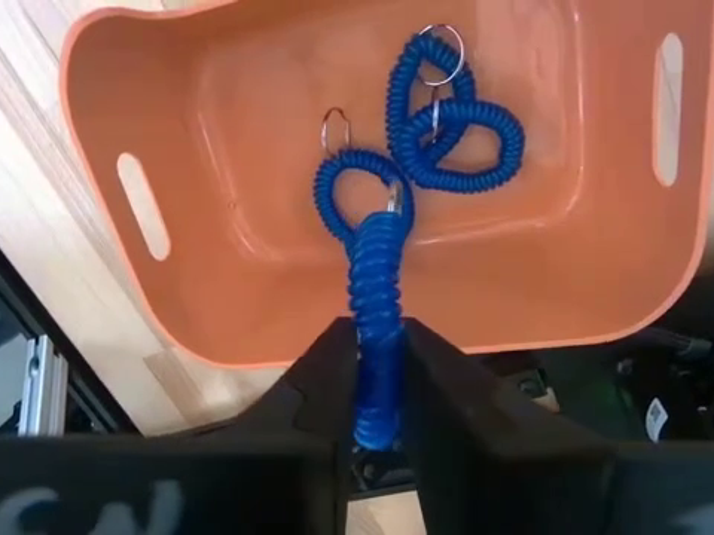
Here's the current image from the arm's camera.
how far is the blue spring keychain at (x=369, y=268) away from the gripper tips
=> approx 2.0 cm
